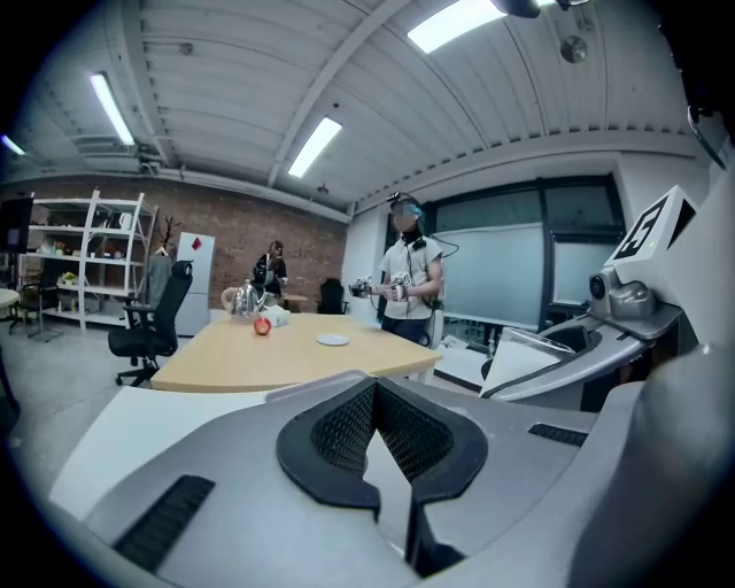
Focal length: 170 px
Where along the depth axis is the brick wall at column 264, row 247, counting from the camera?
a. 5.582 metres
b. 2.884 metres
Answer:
b
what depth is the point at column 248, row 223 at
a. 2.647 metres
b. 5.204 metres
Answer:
a
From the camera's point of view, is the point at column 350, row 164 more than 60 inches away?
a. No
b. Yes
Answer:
b
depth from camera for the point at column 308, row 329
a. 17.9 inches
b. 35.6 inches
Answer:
b
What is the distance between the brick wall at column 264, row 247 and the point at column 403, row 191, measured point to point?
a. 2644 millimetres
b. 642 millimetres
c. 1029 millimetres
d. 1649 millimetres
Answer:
a
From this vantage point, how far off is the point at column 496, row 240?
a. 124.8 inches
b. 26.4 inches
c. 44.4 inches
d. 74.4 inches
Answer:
d
